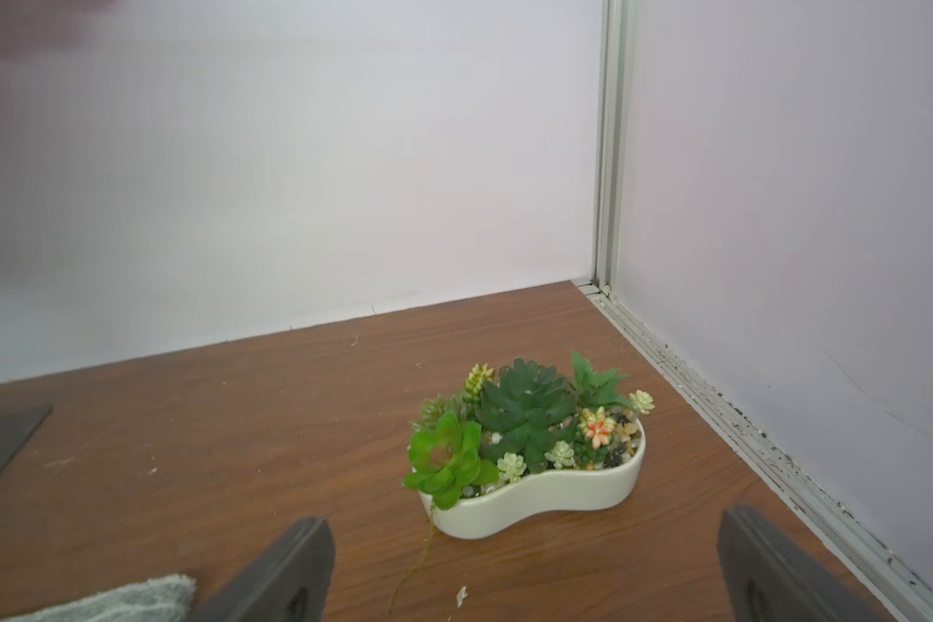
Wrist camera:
fingertips → the white dish at pixel <541, 498> (cm):
17.9
